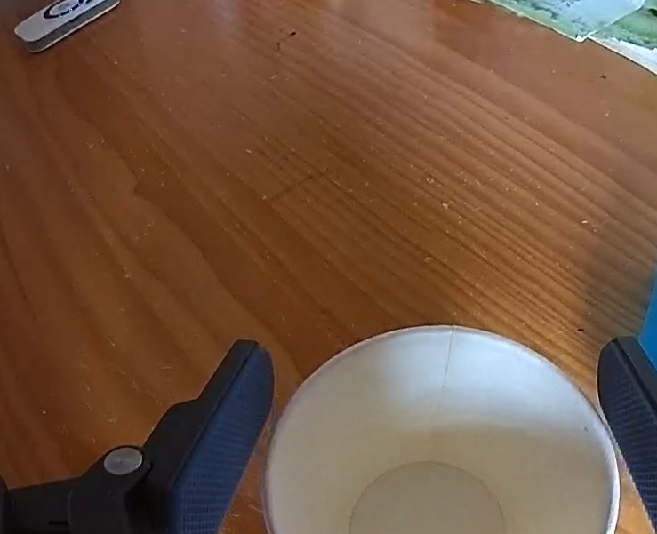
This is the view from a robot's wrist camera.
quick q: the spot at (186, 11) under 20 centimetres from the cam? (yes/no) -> no
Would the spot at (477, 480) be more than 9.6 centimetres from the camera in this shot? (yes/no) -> yes
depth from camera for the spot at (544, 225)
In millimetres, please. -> 245 millimetres
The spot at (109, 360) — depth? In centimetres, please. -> 22 centimetres
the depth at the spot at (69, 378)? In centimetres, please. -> 22 centimetres
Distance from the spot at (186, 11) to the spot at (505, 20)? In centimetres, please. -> 26 centimetres
